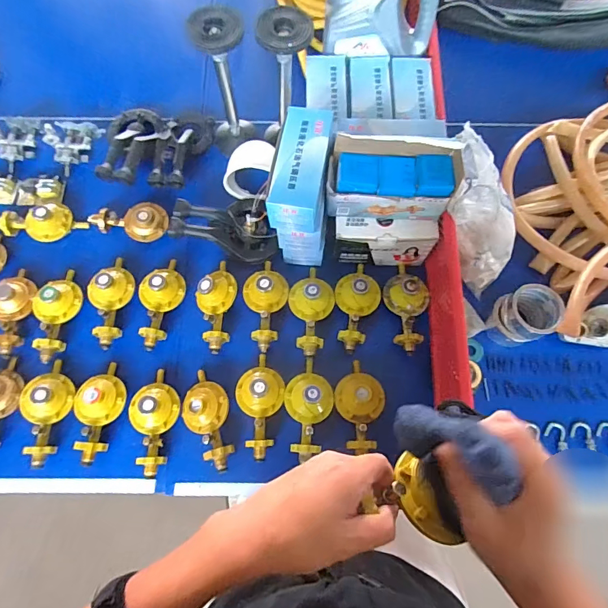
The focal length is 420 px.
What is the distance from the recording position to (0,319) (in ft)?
2.47

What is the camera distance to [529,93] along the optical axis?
3.562ft

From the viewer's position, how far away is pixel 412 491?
0.36m

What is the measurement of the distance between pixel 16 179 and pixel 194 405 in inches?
25.27

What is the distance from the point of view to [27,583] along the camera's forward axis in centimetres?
138.5

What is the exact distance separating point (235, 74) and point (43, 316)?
73.8 centimetres

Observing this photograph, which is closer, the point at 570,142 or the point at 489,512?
the point at 489,512

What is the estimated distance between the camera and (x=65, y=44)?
1098 millimetres

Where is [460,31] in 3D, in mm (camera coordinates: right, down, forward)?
(396, -689, 1057)

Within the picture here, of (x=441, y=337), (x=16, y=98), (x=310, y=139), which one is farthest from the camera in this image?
(x=16, y=98)

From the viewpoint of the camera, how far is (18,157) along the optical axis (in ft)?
2.95

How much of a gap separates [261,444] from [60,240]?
1.855ft

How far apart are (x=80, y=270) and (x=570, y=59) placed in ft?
4.08

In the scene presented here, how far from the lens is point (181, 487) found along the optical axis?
0.70 metres

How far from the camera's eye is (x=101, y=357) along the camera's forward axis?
2.470 feet

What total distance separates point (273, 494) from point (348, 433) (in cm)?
38.3

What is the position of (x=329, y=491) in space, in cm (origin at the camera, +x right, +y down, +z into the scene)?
(2.0, 14.6, 32.5)

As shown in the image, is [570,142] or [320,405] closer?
[320,405]

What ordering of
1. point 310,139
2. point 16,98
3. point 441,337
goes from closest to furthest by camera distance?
point 310,139, point 441,337, point 16,98

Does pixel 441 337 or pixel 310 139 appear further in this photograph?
pixel 441 337

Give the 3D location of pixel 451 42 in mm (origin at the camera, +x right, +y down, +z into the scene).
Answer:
(379, -672, 1072)

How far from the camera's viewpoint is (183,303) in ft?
2.56

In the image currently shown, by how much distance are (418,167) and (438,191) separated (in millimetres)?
49
